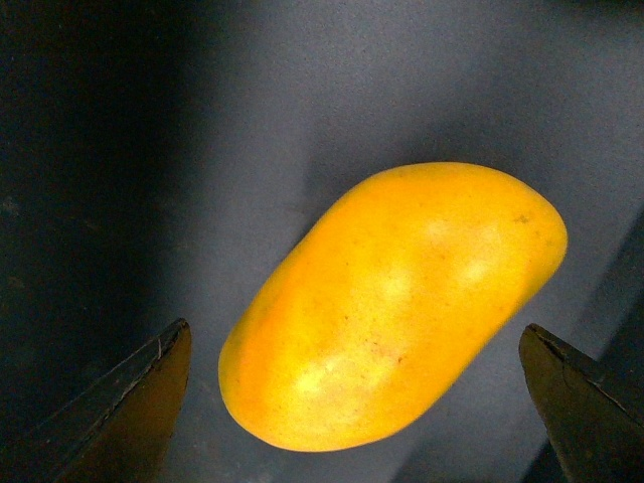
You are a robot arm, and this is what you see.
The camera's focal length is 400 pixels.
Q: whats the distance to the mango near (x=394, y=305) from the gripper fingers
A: 1.3 centimeters.
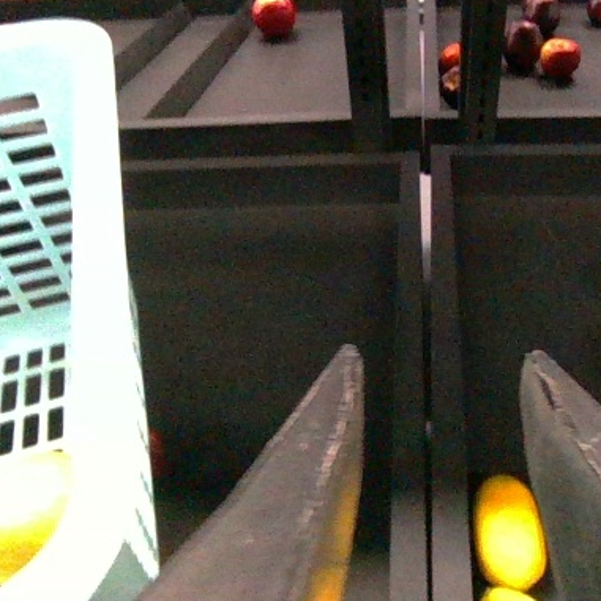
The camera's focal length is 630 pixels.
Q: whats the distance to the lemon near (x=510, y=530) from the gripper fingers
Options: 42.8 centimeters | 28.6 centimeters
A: 42.8 centimeters
